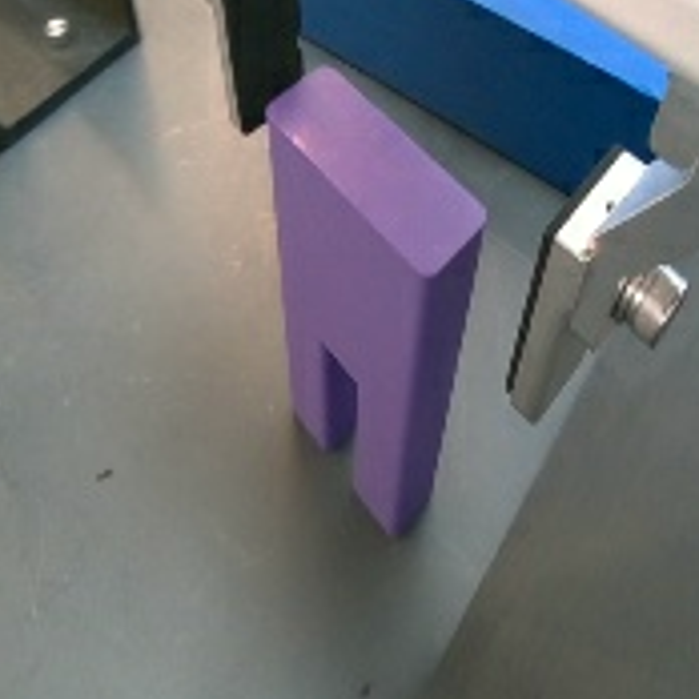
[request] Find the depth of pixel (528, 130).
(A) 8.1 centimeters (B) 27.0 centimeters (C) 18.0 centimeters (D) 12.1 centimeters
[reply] (B)
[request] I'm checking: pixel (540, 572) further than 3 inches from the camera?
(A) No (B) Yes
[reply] (B)
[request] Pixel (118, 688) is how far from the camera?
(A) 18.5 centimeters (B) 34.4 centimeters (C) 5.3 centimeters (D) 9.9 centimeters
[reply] (A)
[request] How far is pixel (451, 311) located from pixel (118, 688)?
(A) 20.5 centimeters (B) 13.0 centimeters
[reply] (B)
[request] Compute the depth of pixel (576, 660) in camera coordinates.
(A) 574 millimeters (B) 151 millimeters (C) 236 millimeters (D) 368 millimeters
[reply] (B)
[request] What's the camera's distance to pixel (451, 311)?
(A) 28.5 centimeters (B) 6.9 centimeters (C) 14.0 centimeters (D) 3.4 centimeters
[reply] (C)
